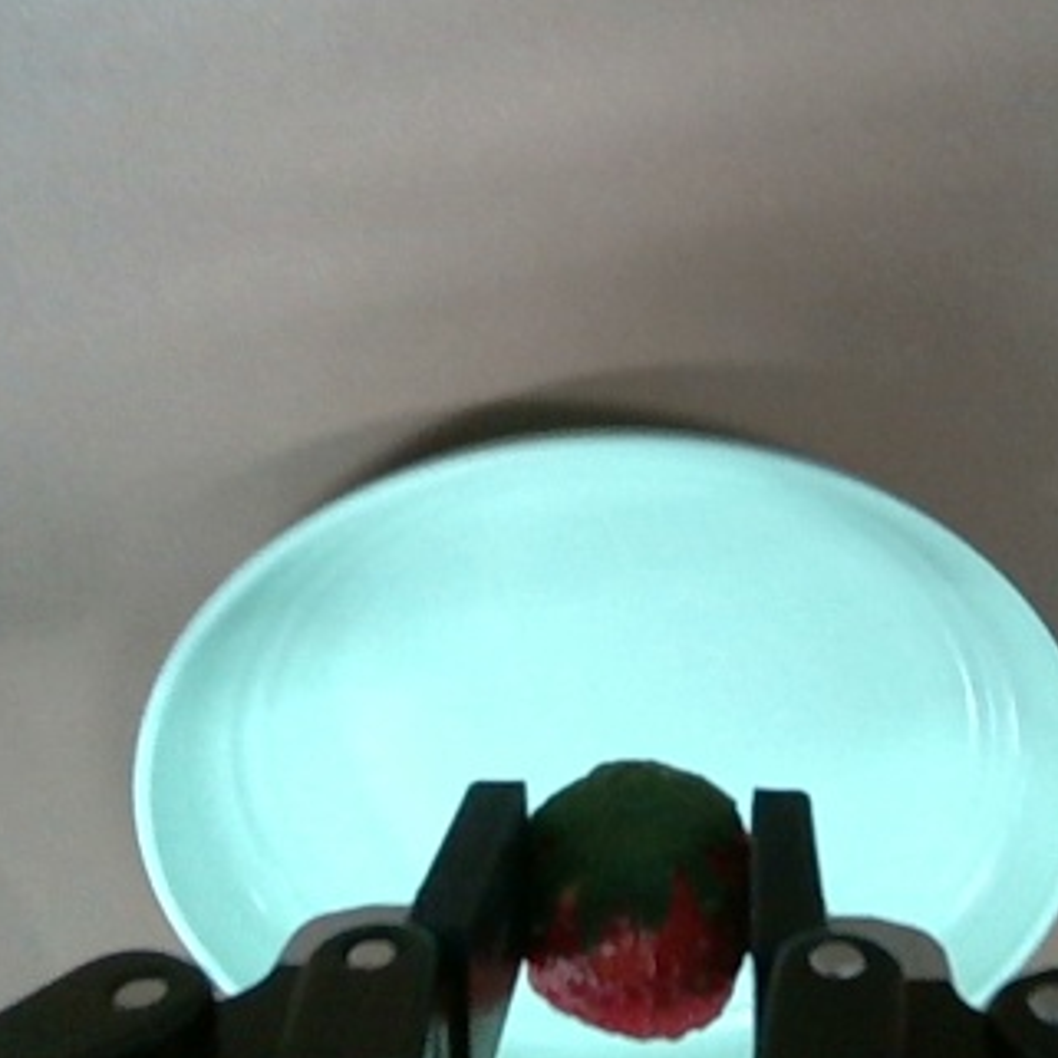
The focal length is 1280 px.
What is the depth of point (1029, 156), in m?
0.225
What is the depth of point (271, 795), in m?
0.275
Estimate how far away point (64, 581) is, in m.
0.258
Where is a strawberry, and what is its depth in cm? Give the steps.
Pixel: (631, 914)
Opposite edges: (636, 763), (636, 1039)
Size in the image = 1039 - 763 = 276 px
Actual size ≈ 3.2 cm
Distance = focal length · actual size / size in the image = 1280 · 3.2 / 276 = 14.8 cm
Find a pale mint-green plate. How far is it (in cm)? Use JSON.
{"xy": [604, 611], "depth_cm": 26.3}
